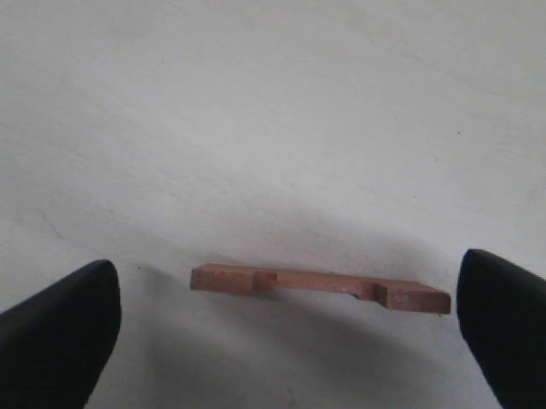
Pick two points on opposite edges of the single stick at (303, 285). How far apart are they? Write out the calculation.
Real size ≈ 7.5 cm
Edge pixels: (191, 274), (450, 300)
Size in the image = √((450 − 191)² + (300 − 274)²) = 260 px
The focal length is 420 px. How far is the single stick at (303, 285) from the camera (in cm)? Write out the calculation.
Distance from the camera = focal length × real size ÷ size in the image = 420 × 7.5 ÷ 260 = 12.1 cm
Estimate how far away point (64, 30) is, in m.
0.17
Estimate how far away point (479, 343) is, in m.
0.11
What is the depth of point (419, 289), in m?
0.12
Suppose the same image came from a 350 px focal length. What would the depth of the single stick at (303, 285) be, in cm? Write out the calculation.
Distance from the camera = focal length × real size ÷ size in the image = 350 × 7.5 ÷ 260 = 10.1 cm
